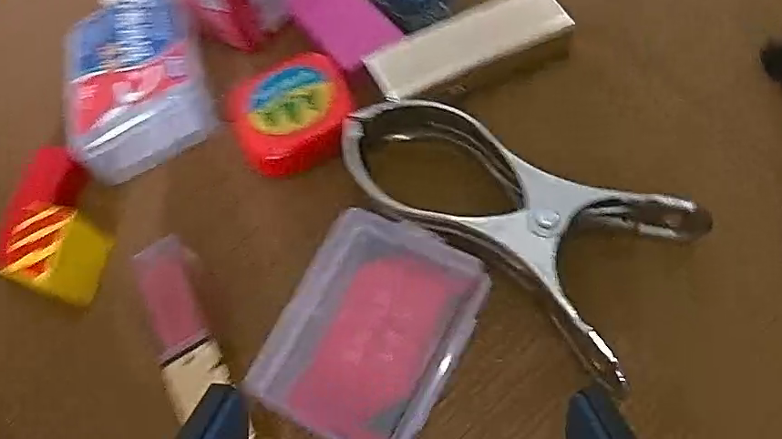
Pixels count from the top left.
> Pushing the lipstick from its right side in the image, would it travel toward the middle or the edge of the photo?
The edge
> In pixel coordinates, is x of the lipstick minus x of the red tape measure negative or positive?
Negative
